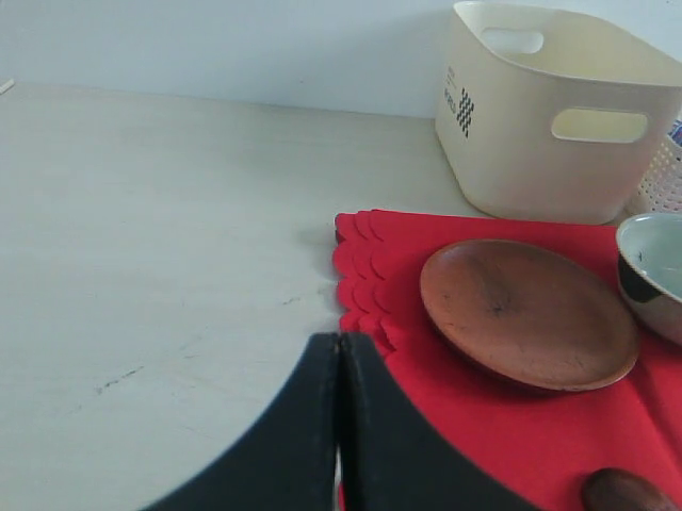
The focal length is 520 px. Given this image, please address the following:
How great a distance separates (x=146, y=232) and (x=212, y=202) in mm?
66

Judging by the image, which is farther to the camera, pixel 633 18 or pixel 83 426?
pixel 633 18

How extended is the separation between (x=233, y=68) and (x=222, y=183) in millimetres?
202

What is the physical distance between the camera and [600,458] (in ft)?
0.955

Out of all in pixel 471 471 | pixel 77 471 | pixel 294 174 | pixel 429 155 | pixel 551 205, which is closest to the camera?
pixel 471 471

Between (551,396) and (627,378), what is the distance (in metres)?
0.058

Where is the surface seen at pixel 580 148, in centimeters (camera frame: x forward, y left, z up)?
(42.9, -19.6, 6.8)

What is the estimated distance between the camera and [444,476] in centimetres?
6.6

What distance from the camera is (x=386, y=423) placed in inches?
3.13

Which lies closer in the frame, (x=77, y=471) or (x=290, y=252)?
(x=77, y=471)

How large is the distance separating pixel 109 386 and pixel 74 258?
0.127 meters

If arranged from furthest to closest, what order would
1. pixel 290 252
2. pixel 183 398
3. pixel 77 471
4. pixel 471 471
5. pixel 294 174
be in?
pixel 294 174
pixel 290 252
pixel 183 398
pixel 77 471
pixel 471 471

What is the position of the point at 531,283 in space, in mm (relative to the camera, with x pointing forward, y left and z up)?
(396, -144, -39)

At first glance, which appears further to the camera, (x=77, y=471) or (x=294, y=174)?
(x=294, y=174)

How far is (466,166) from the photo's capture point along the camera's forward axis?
1.681 feet

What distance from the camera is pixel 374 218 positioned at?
430mm

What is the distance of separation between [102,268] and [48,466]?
151 mm

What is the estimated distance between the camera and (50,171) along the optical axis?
0.478 m

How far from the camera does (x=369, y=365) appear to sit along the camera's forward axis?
9.8cm

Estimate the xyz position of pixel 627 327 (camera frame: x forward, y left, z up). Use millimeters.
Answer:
(358, -195, -64)

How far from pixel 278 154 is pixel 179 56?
0.624ft

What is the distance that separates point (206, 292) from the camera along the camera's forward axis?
1.215 ft

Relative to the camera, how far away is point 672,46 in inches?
24.28
